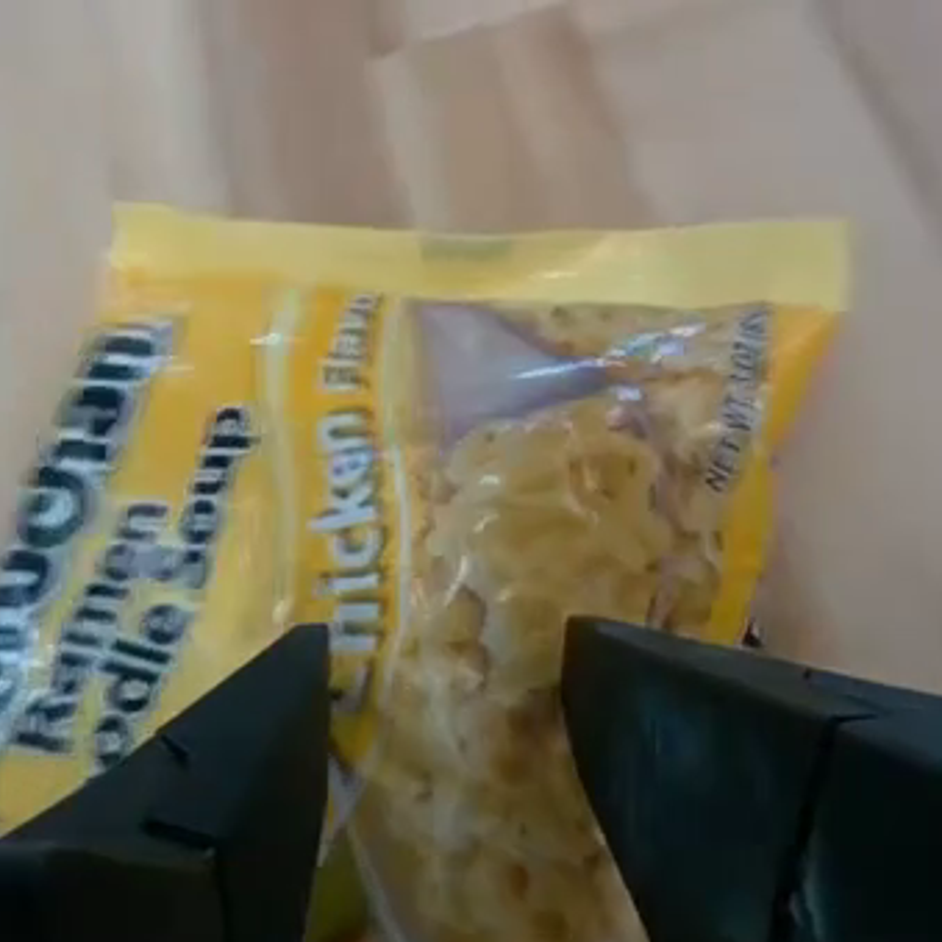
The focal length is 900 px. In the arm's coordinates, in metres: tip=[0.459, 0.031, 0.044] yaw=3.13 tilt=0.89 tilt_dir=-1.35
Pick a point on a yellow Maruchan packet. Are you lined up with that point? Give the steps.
Yellow Maruchan packet: pixel (415, 440)
Where the gripper would land, going straight down: (453, 687)
Offset right in the picture ≈ -0.003 m
Offset up in the picture ≈ 0.038 m
Picture right, in the arm's axes = (cos(yaw), sin(yaw)) = (cos(3.13), sin(3.13)) = (-1.000, 0.012)
Picture up, in the arm's axes = (-sin(yaw), cos(yaw)) = (-0.012, -1.000)
Move = offset right × picture right + offset up × picture up = -0.003 × (-1.000, 0.012) + 0.038 × (-0.012, -1.000) = (0.003, -0.038) m
Goal = tip + move = (0.459, 0.031) + (0.003, -0.038) = (0.462, -0.007) m
Distance to move = √(0.003² + (-0.038)²) = 0.038 m
Lined up (within 0.02 m)? 0.038 ≥ 0.02, so no
